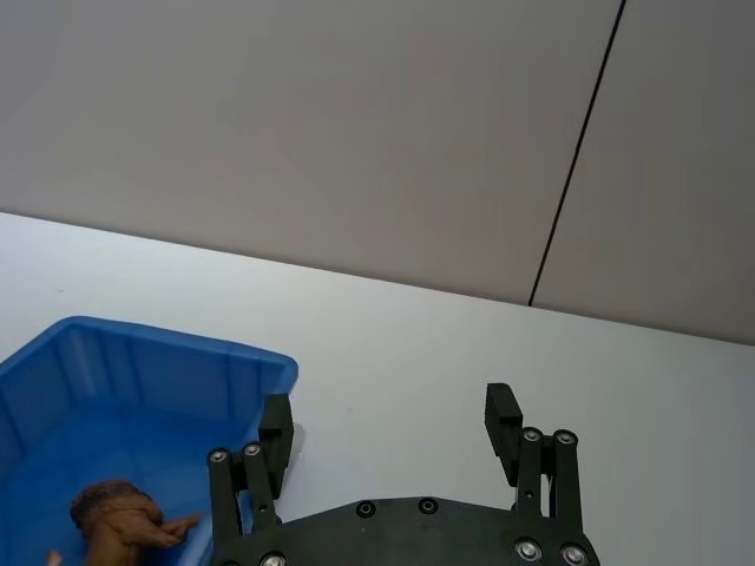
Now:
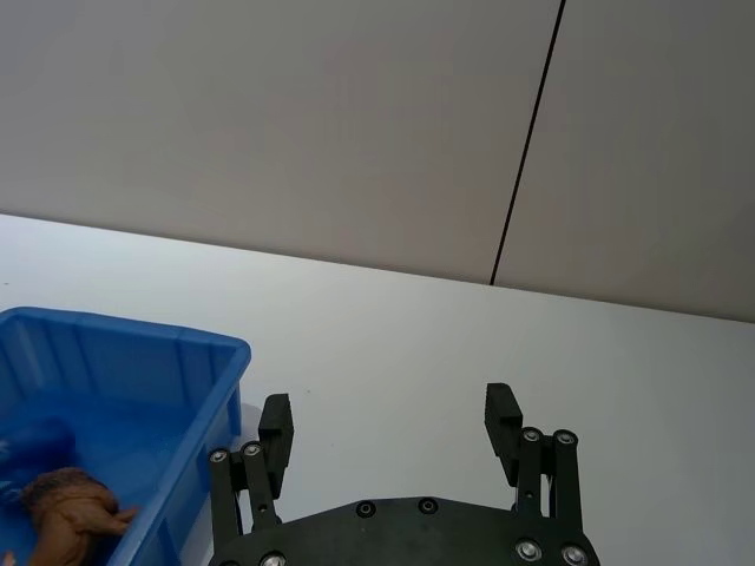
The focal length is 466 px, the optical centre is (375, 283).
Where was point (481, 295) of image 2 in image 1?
[520, 316]
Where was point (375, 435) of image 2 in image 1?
[417, 458]
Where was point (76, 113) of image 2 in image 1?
[127, 129]
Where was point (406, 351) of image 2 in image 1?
[446, 372]
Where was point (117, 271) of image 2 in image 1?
[160, 282]
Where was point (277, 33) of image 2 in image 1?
[326, 54]
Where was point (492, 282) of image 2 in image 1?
[530, 303]
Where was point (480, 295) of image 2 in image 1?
[519, 316]
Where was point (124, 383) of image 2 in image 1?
[170, 395]
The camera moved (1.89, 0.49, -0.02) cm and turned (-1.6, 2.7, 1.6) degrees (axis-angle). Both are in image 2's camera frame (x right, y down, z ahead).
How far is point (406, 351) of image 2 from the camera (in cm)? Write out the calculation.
In image 1: (446, 372)
Lens distortion: small
Without the rotation = (446, 372) rotated by (1.6, -2.7, -1.6) degrees = (426, 356)
Parallax in x = 426 - 406 = 20 px
Pixels from centre = 426 - 375 = 51 px
Depth = (focal length * move right - pixels from centre * move ahead) / parallax = (466 * 1.89 - 51 * (-0.02)) / 20 = (880.74 - (-1.02)) / 20 = 881.76 / 20 = 44.1 cm
